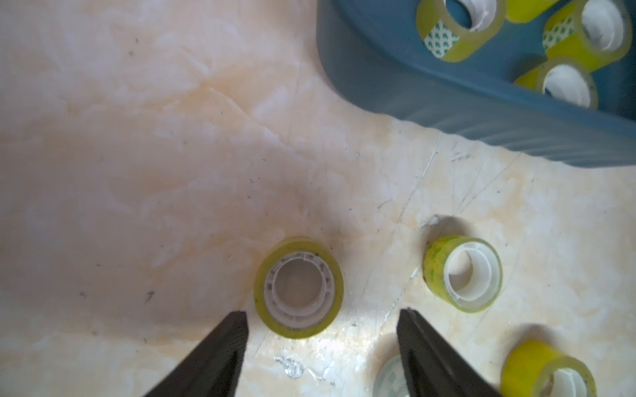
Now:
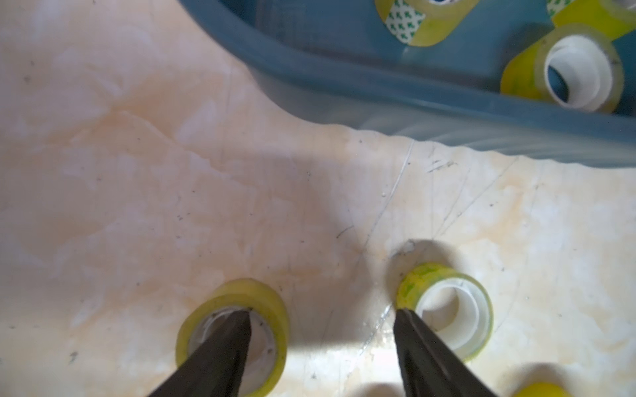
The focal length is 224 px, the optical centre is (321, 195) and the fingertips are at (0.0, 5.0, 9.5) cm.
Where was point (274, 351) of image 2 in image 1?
[332, 293]
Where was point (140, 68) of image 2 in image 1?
[226, 54]
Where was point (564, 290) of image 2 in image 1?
[552, 265]
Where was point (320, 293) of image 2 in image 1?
[363, 253]
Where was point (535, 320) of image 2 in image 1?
[529, 288]
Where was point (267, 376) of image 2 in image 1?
[325, 314]
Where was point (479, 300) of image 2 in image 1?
[492, 262]
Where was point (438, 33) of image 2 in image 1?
[464, 53]
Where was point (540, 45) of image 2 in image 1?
[539, 69]
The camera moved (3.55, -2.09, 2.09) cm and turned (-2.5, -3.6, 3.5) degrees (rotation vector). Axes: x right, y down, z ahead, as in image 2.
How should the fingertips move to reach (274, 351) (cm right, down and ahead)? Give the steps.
Match in image 1: (332, 293)
Lens distortion: small
With the camera's turn undone = (332, 293) rotated by (2.5, 3.6, -3.5) degrees = (351, 281)
Parallax in x = 351 − 274 = 77 px
Pixels from centre = 351 − 321 = 30 px
Depth = (focal length × move right − pixels from centre × move ahead) / parallax = (224 × 3.55 − 30 × 2.09) / 77 = (795.2 − 62.7) / 77 = 732.5 / 77 = 9.5 cm
Right of the camera ≈ -2.0 cm
Down from the camera ≈ 6.2 cm
From the fingertips = (right, down, depth) − fingertips = (-2.0, 6.2, 9.5) − (0.0, 5.0, 9.5) = (-2.0, 1.2, 0.0) cm
Would closing now pinch that exact spot? maybe
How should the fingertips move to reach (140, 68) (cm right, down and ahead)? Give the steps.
Match in image 1: (226, 54)
Lens distortion: small
With the camera's turn undone = (226, 54) rotated by (2.5, 3.6, -3.5) degrees = (231, 50)
Parallax in x = 231 − 140 = 91 px
Pixels from centre = 231 − 321 = -90 px
Depth = (focal length × move right − pixels from centre × move ahead) / parallax = (224 × 3.55 − (-90) × 2.09) / 91 = (795.2 − (-188.1)) / 91 = 983.3 / 91 = 10.8 cm
Right of the camera ≈ -8.8 cm
Down from the camera ≈ -5.8 cm
From the fingertips = (right, down, depth) − fingertips = (-8.8, -5.8, 10.8) − (0.0, 5.0, 9.5) = (-8.8, -10.8, 1.3) cm
Would closing now pinch that exact spot? no
